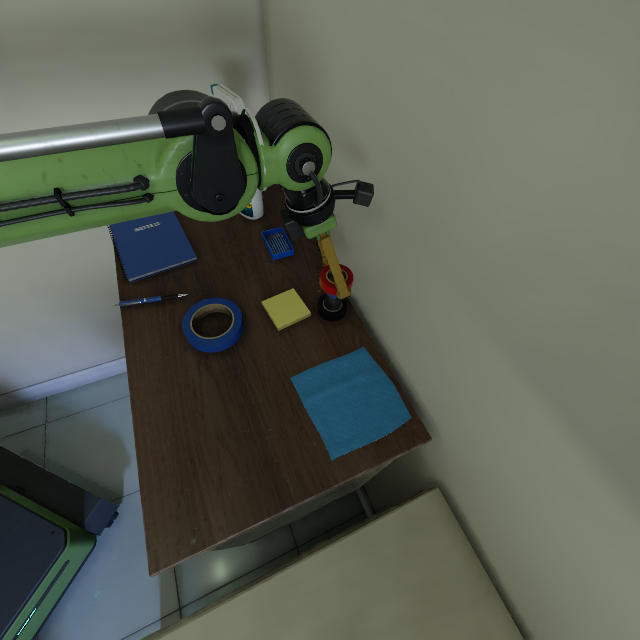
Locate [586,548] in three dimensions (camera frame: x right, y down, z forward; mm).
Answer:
(280, 240, 332)

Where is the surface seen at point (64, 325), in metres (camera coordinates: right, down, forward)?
(-0.917, 0.020, 1.135)

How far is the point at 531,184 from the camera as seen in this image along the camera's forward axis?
0.888 ft

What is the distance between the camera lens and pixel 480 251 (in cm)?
34.3

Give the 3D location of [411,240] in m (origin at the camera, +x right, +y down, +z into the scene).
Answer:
(0.130, -0.113, 0.450)

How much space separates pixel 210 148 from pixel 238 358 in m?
0.40

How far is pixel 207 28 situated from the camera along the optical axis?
2.223 feet

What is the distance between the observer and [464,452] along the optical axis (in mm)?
488

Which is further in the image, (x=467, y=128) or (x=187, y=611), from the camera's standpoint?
(x=187, y=611)

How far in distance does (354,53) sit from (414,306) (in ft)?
1.21

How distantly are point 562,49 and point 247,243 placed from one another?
64.7 cm

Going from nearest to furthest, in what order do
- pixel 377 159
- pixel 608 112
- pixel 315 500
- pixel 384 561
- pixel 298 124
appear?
pixel 608 112, pixel 298 124, pixel 377 159, pixel 384 561, pixel 315 500

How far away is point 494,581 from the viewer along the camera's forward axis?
52.1 centimetres

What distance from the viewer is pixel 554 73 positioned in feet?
0.76

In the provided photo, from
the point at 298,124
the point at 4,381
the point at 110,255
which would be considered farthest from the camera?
the point at 4,381

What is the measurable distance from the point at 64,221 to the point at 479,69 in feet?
1.31

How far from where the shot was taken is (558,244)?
26.5cm

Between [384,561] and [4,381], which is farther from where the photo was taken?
[4,381]

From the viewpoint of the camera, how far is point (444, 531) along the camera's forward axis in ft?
1.78

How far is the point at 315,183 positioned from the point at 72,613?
1479 millimetres

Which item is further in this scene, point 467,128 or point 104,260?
point 104,260

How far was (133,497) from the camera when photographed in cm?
118.4

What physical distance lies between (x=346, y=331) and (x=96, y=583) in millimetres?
1225
